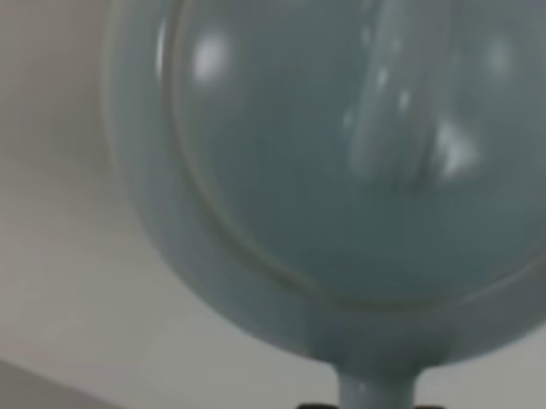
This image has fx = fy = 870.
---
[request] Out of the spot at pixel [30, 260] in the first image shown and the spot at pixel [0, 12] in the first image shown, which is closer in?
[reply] spot at pixel [0, 12] in the first image shown
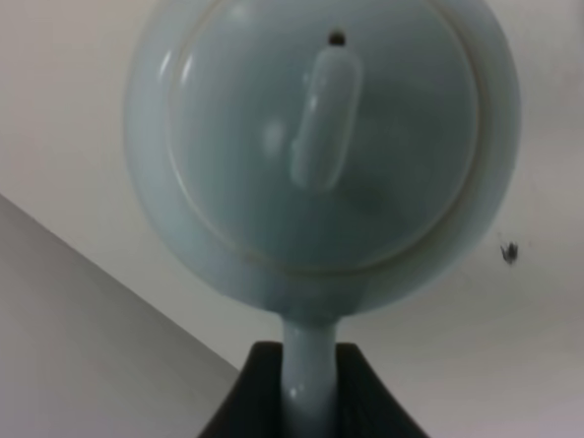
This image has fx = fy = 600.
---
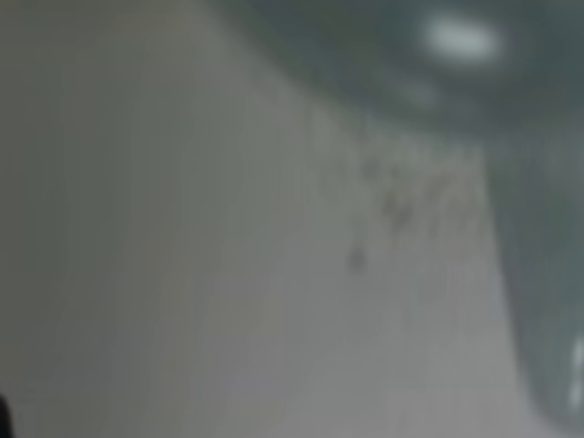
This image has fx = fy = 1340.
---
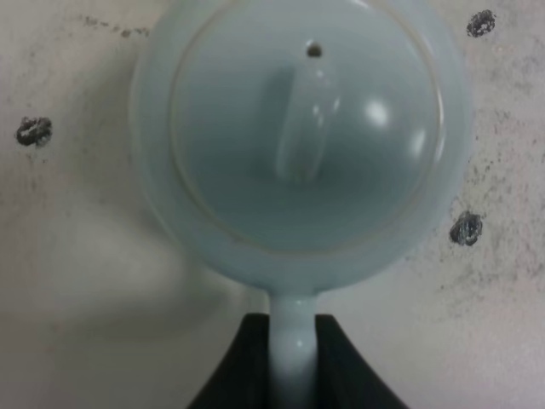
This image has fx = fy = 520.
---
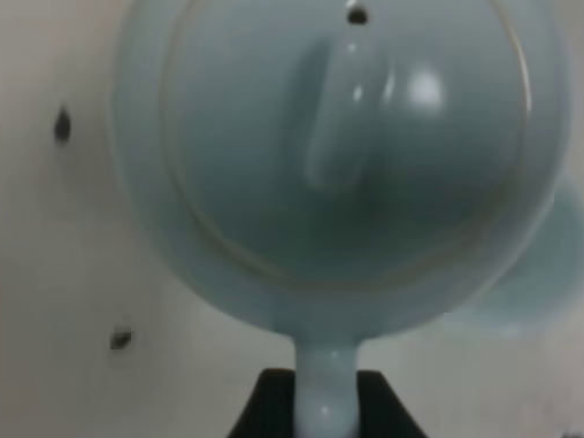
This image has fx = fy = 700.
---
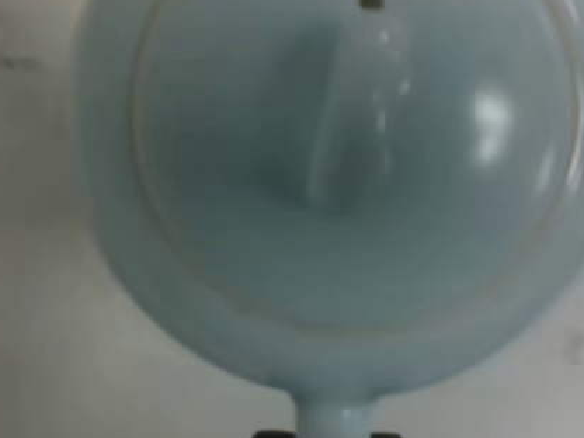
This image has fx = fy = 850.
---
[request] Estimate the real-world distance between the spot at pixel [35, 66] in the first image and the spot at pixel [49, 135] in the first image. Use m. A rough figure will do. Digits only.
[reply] 0.03
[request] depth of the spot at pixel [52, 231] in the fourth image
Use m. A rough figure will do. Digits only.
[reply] 0.17
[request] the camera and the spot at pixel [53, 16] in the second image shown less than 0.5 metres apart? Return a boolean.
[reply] true
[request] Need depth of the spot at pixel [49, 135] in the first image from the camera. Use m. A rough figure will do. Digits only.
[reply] 0.30
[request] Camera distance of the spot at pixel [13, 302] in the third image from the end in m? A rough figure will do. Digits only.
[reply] 0.17
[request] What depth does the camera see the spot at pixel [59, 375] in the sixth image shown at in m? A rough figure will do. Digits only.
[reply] 0.27
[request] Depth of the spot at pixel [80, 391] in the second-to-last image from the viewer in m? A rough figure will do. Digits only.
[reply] 0.28
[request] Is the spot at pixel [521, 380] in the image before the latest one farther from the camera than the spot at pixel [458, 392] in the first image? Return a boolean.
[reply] false
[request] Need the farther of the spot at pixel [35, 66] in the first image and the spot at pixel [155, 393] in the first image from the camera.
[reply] spot at pixel [155, 393] in the first image
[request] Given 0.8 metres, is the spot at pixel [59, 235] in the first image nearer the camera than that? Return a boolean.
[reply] true
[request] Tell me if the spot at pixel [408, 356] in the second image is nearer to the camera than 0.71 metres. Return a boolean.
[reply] true
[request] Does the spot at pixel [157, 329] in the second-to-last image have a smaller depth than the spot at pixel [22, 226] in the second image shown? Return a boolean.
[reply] true
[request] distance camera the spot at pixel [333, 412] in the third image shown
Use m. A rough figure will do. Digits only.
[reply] 0.22
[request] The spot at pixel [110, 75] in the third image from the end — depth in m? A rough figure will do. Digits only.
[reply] 0.18
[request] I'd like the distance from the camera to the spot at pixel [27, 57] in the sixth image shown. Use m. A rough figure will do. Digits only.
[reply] 0.29
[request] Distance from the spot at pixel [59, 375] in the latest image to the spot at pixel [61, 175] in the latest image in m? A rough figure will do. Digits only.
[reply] 0.07
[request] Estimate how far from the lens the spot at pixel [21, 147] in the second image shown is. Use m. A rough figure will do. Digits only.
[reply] 0.42
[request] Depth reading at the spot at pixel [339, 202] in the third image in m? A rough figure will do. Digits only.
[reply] 0.20
